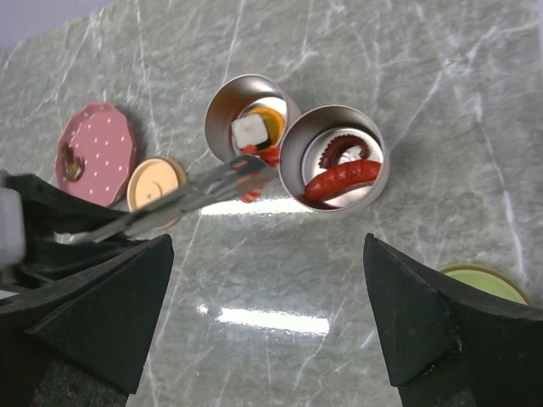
Can you tell how far the spot at pixel (x=212, y=235) is from the camera in inches?
=> 18.9 inches.
Depth reading at the spot at pixel (x=266, y=98) in inches?
=> 17.7 inches.
Is the separation between the spot at pixel (x=457, y=20) and the camera under 6 inches? Answer yes or no.
=> No.
Now determine: the spot at pixel (x=155, y=294) or the spot at pixel (x=274, y=370), which is farther from the camera?
=> The spot at pixel (x=274, y=370).
Checking: how far is the spot at pixel (x=349, y=25) from my camera right now in inches?
=> 16.6 inches.
So how far away from us is the spot at pixel (x=347, y=340) in this picture in inches?
=> 15.4 inches.
